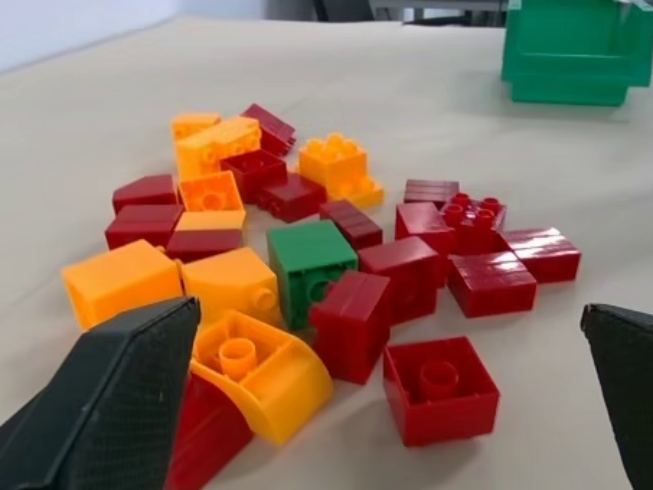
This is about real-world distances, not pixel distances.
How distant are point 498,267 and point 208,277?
12.9cm

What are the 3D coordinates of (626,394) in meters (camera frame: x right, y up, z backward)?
(0.047, -0.023, -0.085)

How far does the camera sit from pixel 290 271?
0.755ft

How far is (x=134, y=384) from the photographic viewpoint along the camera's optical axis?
0.234ft

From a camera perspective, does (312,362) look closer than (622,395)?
No

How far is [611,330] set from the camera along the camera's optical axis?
90 millimetres

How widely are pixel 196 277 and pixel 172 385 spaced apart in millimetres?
145

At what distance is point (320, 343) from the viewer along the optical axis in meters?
0.214

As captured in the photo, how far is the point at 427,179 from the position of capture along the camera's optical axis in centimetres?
37.3

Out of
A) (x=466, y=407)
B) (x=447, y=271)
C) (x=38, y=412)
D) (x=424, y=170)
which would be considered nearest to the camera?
(x=38, y=412)

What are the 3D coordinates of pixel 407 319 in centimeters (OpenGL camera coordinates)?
(3.6, -3.3, -24.9)

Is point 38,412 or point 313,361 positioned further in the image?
point 313,361

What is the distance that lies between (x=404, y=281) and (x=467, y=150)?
0.207 metres

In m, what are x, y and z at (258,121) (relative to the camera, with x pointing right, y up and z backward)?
(-0.047, 0.086, -0.408)

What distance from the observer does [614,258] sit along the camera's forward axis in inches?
11.02

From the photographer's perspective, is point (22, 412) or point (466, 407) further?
point (466, 407)

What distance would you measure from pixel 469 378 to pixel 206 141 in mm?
232

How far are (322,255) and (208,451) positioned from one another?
9.4 centimetres

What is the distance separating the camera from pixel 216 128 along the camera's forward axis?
0.380 metres

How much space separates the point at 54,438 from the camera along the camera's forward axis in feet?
0.197

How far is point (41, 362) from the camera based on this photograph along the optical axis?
0.240 metres

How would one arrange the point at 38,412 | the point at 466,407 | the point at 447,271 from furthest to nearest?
1. the point at 447,271
2. the point at 466,407
3. the point at 38,412

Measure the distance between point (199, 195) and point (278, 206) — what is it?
0.046m
